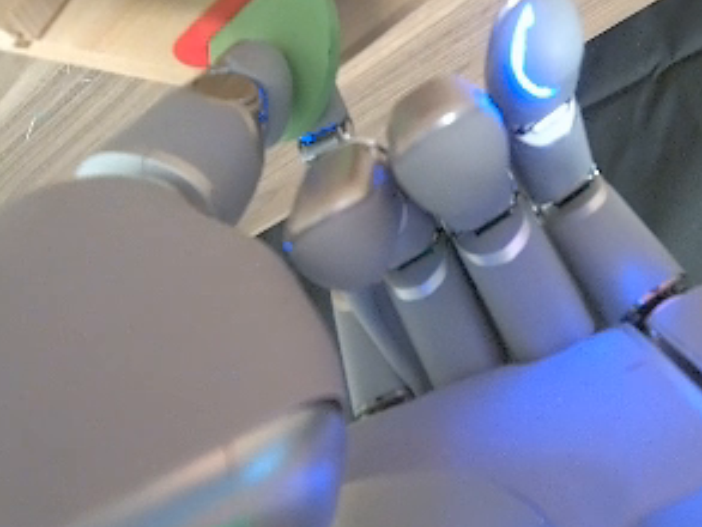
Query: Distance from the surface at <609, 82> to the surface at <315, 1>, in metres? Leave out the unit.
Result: 0.410
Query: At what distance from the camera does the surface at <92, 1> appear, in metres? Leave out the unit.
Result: 0.130
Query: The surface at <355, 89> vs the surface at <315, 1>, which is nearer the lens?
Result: surface at <315, 1>
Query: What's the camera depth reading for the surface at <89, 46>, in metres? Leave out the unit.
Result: 0.143
